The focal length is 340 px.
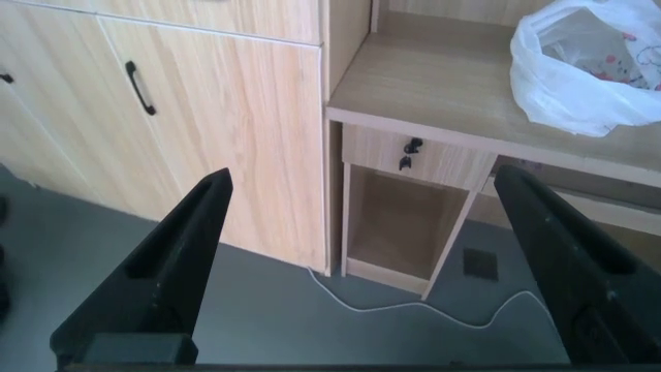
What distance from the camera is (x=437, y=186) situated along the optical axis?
1097 mm

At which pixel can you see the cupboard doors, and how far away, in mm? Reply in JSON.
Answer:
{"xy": [238, 103], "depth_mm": 622}

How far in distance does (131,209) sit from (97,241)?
20.7cm

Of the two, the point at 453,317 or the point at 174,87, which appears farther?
the point at 453,317

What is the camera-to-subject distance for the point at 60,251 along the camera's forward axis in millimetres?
1117

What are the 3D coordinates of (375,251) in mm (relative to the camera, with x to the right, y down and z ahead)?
(129, 172, 976)

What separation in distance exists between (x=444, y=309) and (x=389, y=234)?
0.262 meters

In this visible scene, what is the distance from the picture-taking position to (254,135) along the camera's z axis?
26.21 inches

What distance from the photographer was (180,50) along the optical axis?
576 mm

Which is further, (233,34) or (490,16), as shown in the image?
(490,16)

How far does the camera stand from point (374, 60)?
67.3 cm

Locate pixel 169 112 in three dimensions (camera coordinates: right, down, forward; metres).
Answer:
(-0.326, -0.161, 0.689)

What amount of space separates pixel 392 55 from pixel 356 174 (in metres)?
0.260

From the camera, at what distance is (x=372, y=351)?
2.977ft

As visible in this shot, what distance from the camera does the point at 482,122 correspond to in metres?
0.552

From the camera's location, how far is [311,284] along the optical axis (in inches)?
40.28

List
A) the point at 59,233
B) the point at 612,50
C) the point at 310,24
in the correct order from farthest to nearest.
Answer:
the point at 59,233 → the point at 612,50 → the point at 310,24

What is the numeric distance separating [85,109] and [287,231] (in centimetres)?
54.7
